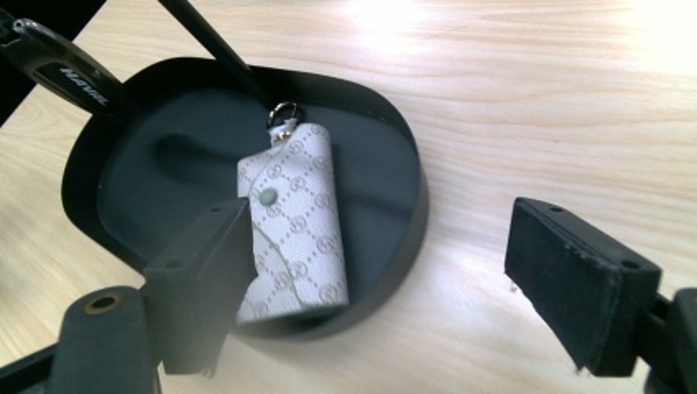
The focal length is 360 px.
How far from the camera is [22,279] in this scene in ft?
0.95

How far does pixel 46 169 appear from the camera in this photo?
0.35 meters

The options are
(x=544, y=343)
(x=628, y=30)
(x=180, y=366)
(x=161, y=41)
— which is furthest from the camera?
(x=161, y=41)

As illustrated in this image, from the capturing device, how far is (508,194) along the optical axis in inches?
7.12

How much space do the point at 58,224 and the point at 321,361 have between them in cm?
27.5

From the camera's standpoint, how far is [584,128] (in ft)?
0.59

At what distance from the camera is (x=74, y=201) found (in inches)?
10.82

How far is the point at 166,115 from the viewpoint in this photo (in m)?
0.31

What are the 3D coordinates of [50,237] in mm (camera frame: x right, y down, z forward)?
(-254, 35, 303)

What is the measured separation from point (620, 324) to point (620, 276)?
0.033 feet

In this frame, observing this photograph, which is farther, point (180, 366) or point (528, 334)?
point (528, 334)

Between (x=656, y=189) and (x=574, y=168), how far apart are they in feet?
0.11

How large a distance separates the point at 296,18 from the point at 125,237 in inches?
8.89

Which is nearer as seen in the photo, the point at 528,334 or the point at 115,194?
the point at 528,334

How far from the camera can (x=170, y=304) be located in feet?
0.22

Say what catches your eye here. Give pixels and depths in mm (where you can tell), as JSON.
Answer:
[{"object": "dark key fob", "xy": [69, 74], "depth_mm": 246}, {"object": "black oval tray", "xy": [410, 214]}, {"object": "white patterned key pouch", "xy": [296, 222], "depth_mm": 194}]

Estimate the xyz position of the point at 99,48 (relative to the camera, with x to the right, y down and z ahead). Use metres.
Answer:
(-0.298, -0.178, 0.425)

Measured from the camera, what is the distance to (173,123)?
0.30 metres
